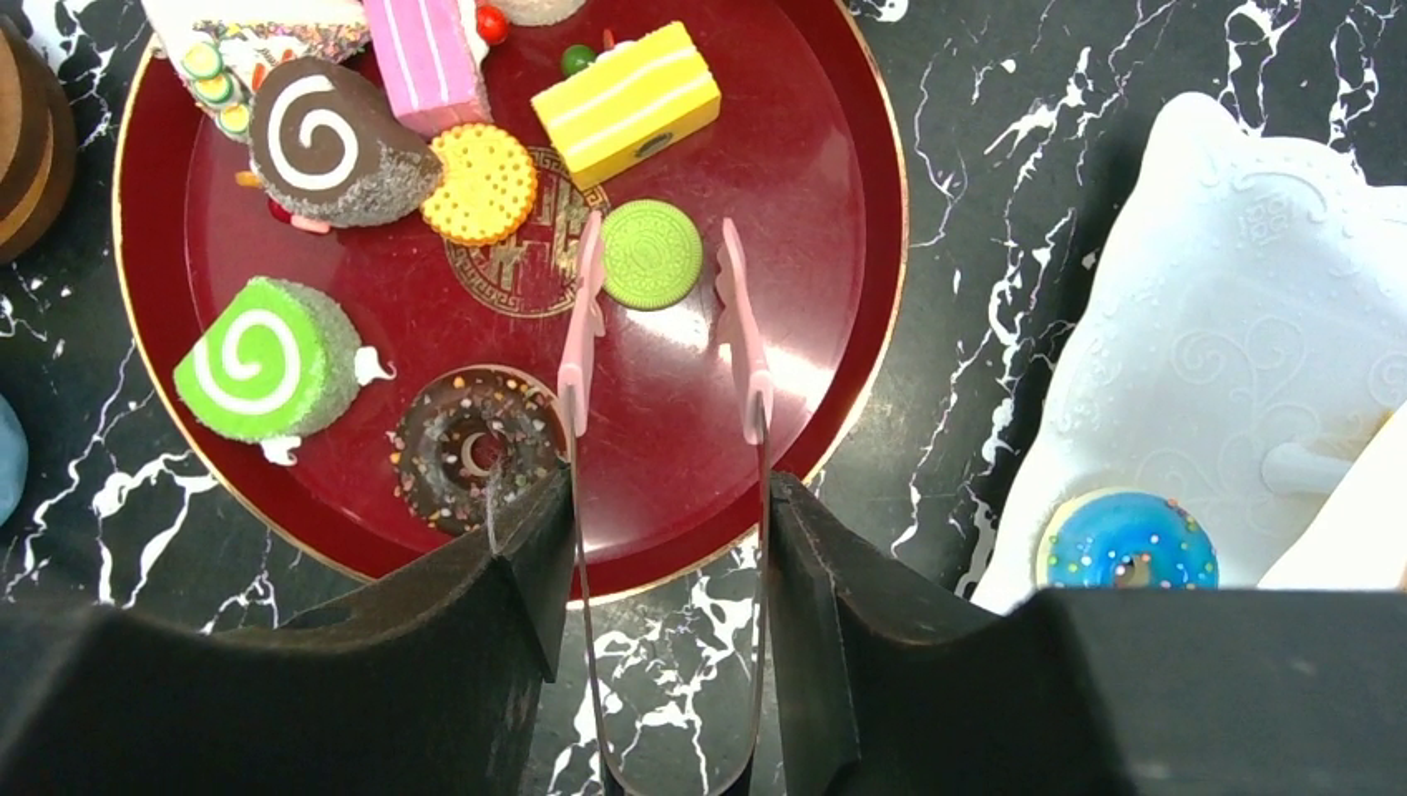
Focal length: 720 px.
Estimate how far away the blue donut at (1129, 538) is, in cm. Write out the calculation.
Actual size ≈ 6.2 cm
Edge pixels: (1041, 538), (1208, 538)
Size in the image = 1208 − 1041 = 167 px
Distance from the camera = focal length × actual size ÷ size in the image = 720 × 6.2 ÷ 167 = 26.7 cm
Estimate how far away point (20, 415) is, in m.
0.294
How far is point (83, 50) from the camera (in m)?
0.291
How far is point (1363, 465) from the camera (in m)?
0.168
